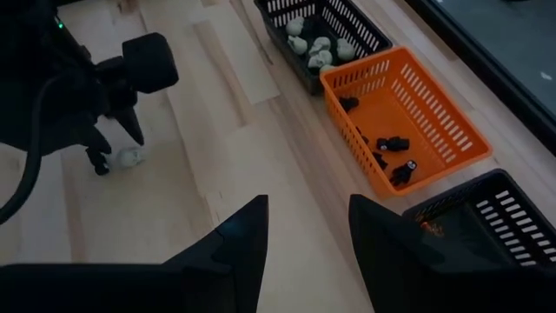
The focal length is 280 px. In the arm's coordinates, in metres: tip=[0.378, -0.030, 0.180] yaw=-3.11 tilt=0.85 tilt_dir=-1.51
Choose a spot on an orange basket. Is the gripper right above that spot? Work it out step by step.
Orange basket: at (406, 109)
Going straight down, the gripper lands at: (295, 268)
Offset right in the picture ≈ 0.139 m
Offset up in the picture ≈ 0.183 m
Picture right, in the arm's axes = (cos(yaw), sin(yaw)) = (cos(-3.11), sin(-3.11)) = (-1.000, -0.032)
Picture up, in the arm's axes = (-sin(yaw), cos(yaw)) = (0.032, -1.000)
Move = offset right * picture right + offset up * picture up = 0.139 * (-1.000, -0.032) + 0.183 * (0.032, -1.000) = (-0.133, -0.187) m
Goal = tip + move = (0.378, -0.030) + (-0.133, -0.187) = (0.245, -0.217) m
Length of the move = sqrt((-0.133)^2 + (-0.187)^2) = 0.229 m
Lined up (within 0.02 m)? 0.229 >= 0.02, so no
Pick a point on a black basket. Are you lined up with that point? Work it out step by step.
Black basket: at (339, 21)
Going straight down, the gripper lands at: (295, 268)
Offset right in the picture ≈ 0.065 m
Offset up in the picture ≈ 0.319 m
Picture right, in the arm's axes = (cos(yaw), sin(yaw)) = (cos(-3.11), sin(-3.11)) = (-1.000, -0.032)
Picture up, in the arm's axes = (-sin(yaw), cos(yaw)) = (0.032, -1.000)
Move = offset right * picture right + offset up * picture up = 0.065 * (-1.000, -0.032) + 0.319 * (0.032, -1.000) = (-0.055, -0.321) m
Goal = tip + move = (0.378, -0.030) + (-0.055, -0.321) = (0.323, -0.351) m
Length of the move = sqrt((-0.055)^2 + (-0.321)^2) = 0.326 m
Lined up (within 0.02 m)? 0.326 >= 0.02, so no
